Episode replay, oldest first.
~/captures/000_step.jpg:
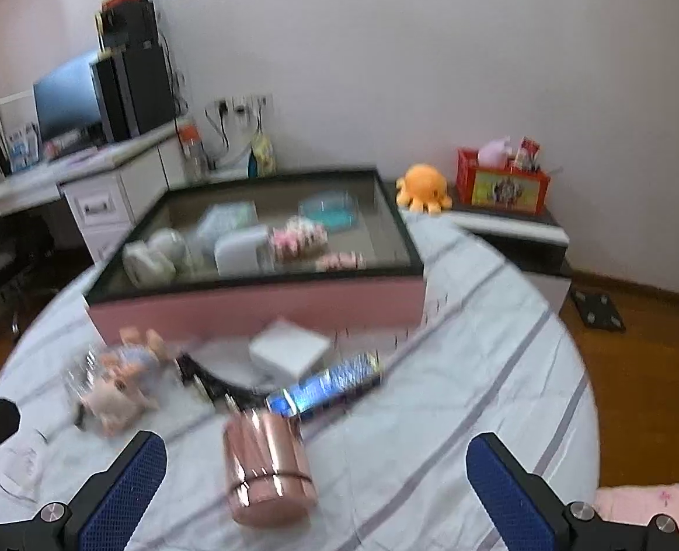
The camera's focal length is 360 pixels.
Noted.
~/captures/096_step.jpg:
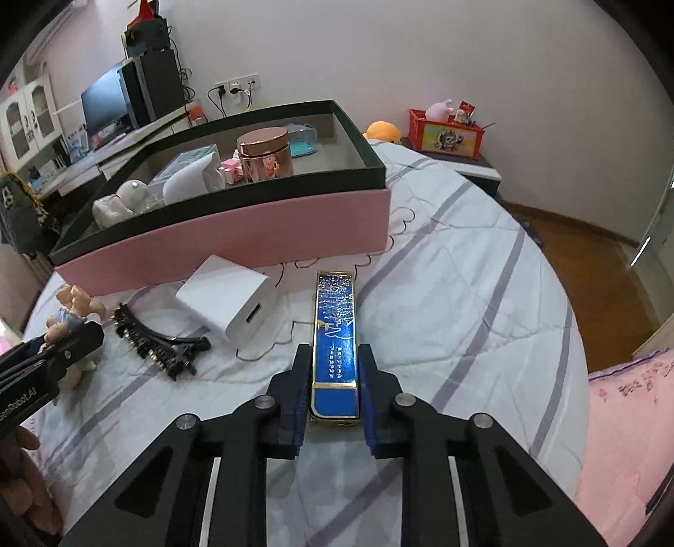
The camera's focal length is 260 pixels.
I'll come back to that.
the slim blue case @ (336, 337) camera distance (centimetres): 11.6
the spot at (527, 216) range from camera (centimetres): 133.3
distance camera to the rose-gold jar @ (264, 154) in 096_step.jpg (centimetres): 18.6
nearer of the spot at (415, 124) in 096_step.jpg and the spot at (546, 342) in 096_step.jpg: spot at (546, 342) in 096_step.jpg
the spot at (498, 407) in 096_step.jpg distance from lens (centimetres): 9.7
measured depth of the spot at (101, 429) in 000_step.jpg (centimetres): 20.2
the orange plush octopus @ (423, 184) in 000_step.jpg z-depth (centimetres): 115.1
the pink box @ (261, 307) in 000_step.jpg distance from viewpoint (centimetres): 26.6
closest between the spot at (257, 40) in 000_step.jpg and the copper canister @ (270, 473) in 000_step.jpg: copper canister @ (270, 473) in 000_step.jpg
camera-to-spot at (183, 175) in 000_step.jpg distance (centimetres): 137.6
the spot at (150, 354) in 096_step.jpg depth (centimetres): 12.0
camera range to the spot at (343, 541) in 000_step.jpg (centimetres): 14.9
